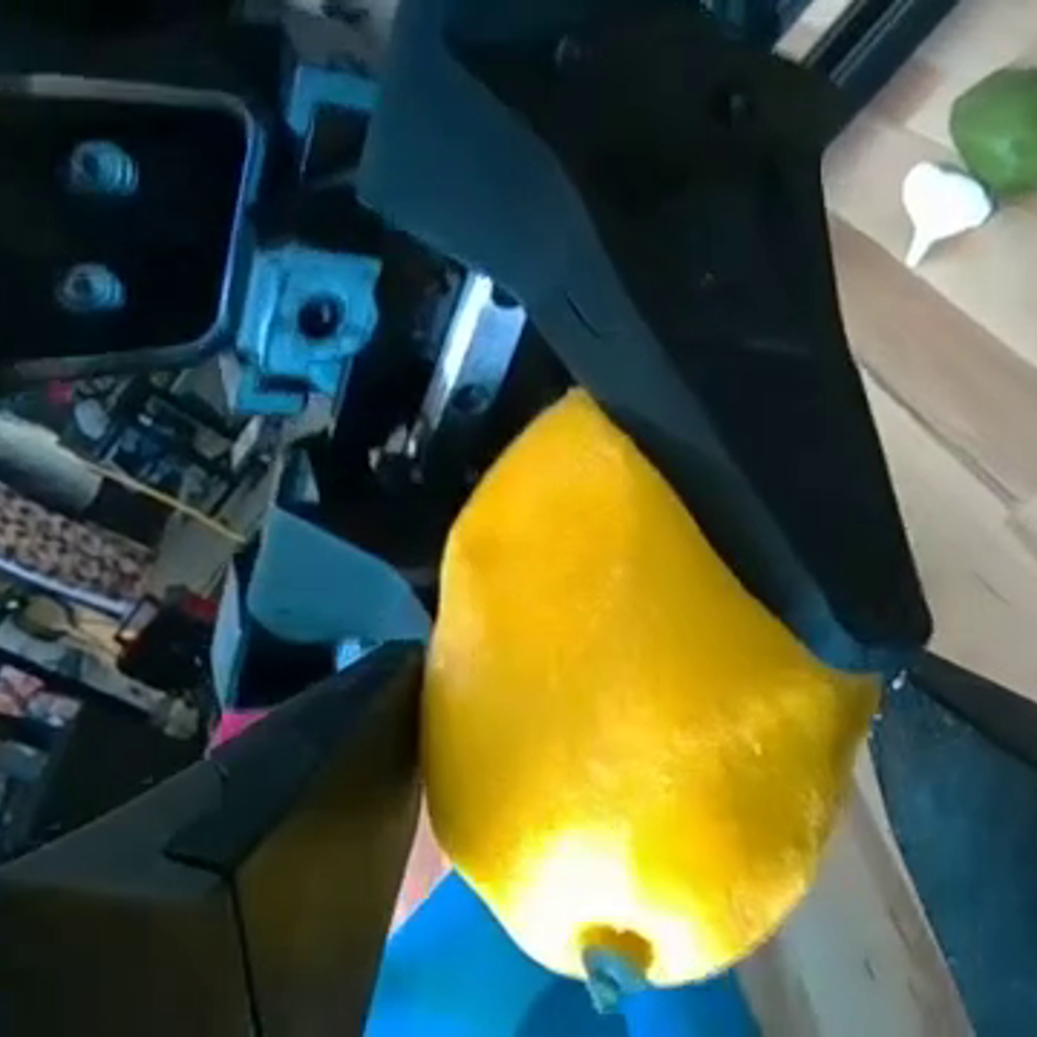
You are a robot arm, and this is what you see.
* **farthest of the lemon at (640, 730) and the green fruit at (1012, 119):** the green fruit
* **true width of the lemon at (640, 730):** 0.044 m
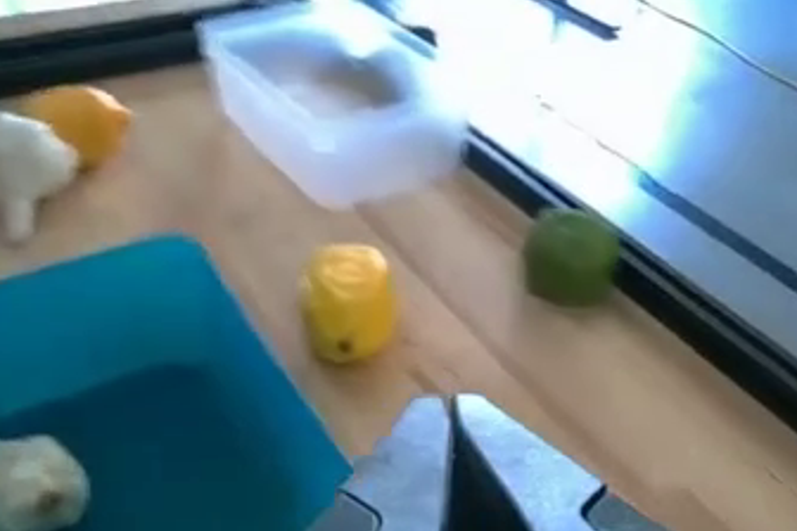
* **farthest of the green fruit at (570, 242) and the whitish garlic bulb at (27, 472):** the green fruit
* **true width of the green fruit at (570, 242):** 0.048 m
